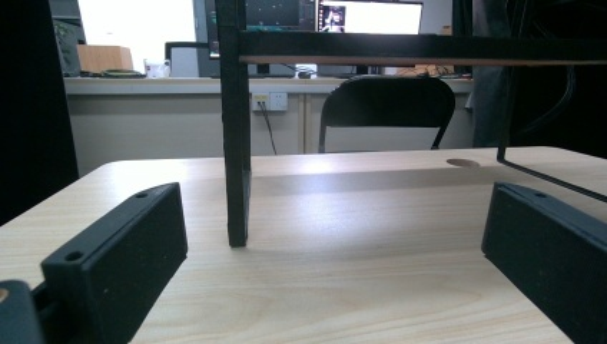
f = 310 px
Give me the depth of the surface at x=352, y=16. I need it in m. Round it.
Answer: 1.7
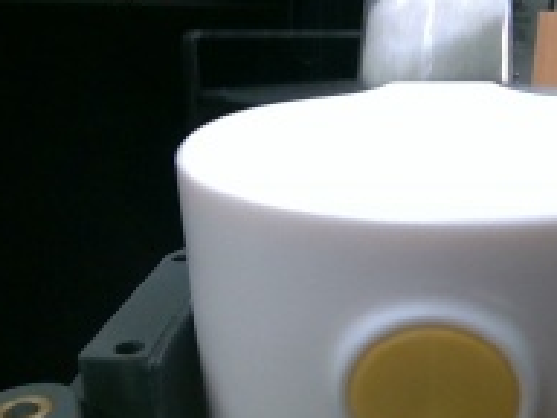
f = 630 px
Give me the depth of the surface at x=56, y=44. I need it in m. Round it.
Answer: 1.4
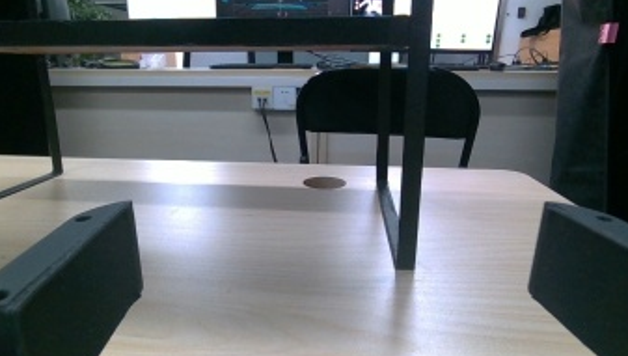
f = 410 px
Give me the depth of the surface at x=368, y=332. I need it in m. Round it.
Answer: 0.2
